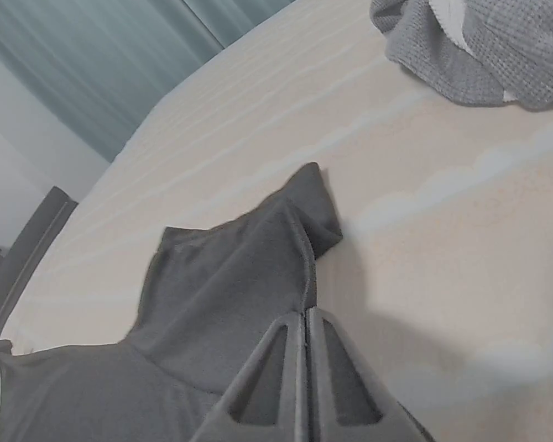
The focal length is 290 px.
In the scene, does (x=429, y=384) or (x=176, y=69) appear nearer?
(x=429, y=384)

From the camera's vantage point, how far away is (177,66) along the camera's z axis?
1.44 m

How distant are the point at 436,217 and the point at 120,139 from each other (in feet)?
8.23

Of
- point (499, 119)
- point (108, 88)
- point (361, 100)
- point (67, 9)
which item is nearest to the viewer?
point (499, 119)

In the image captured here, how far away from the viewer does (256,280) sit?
5.25 inches

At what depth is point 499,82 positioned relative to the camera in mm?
104

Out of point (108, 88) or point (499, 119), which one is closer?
point (499, 119)

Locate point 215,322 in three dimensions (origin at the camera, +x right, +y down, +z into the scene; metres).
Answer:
(-0.030, 0.050, 0.138)

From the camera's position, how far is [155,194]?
1.298 feet

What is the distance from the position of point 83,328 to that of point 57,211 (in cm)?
214.0

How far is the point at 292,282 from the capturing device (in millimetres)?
127

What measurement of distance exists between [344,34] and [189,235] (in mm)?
311

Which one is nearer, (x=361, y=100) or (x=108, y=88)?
(x=361, y=100)

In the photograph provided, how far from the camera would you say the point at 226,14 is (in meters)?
1.14

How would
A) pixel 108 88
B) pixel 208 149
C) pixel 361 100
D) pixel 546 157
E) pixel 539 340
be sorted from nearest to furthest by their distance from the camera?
1. pixel 539 340
2. pixel 546 157
3. pixel 361 100
4. pixel 208 149
5. pixel 108 88

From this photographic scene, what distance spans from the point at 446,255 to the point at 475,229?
0.051 feet

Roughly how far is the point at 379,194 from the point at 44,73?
2.43 meters

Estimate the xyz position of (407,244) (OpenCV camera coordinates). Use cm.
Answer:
(5.6, 1.1, 11.6)

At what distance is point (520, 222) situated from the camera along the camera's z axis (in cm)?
8.7

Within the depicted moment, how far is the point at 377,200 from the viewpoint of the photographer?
139 mm

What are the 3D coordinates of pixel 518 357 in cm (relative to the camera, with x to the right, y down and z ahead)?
(7.3, 4.6, 6.9)

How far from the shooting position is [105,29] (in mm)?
1300

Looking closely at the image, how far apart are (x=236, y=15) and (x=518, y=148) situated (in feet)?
4.67
